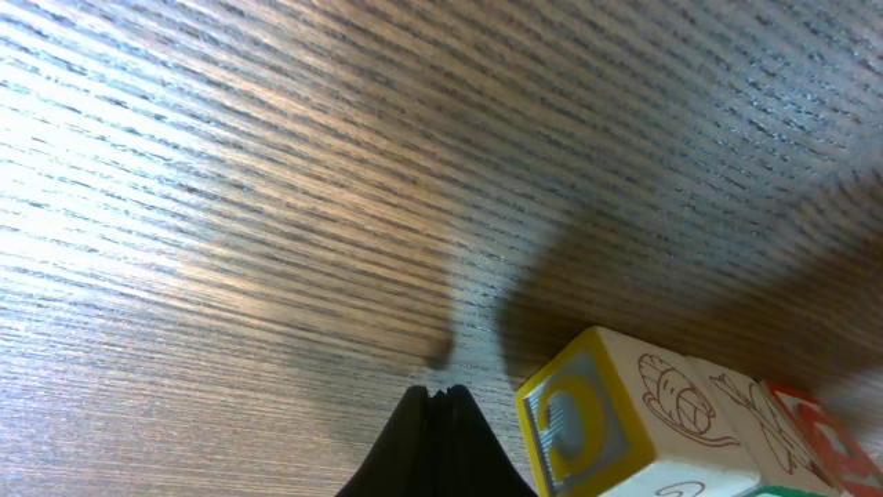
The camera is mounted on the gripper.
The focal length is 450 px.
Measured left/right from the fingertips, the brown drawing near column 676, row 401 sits 0.047 metres right.
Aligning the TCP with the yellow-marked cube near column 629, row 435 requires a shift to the right.
